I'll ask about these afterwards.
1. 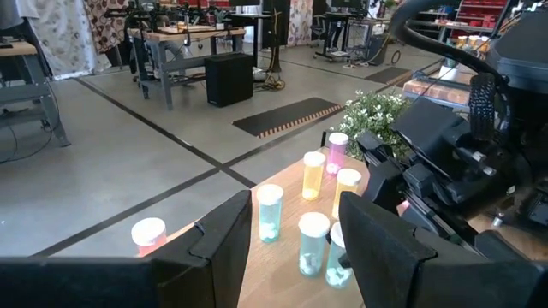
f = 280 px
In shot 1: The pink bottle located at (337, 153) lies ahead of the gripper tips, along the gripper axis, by 28.9 cm.
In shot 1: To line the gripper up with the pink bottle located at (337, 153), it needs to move 8.0 cm to the right.
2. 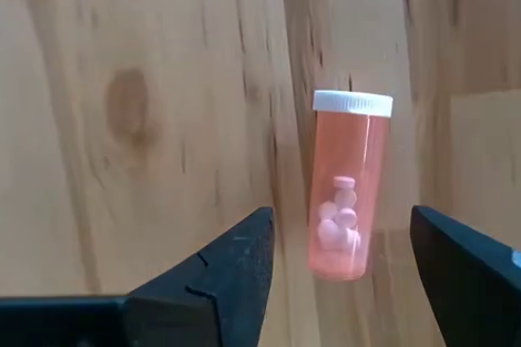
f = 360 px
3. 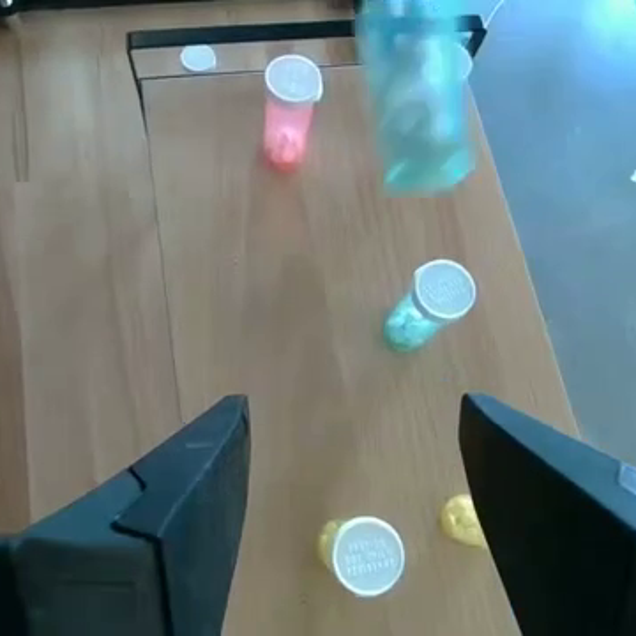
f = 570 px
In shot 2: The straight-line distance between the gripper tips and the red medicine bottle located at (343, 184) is 2.3 cm.
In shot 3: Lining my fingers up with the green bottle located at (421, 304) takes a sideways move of 3.5 cm to the right.
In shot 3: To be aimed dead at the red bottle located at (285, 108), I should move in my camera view up.
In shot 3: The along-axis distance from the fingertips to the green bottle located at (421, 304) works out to 12.9 cm.
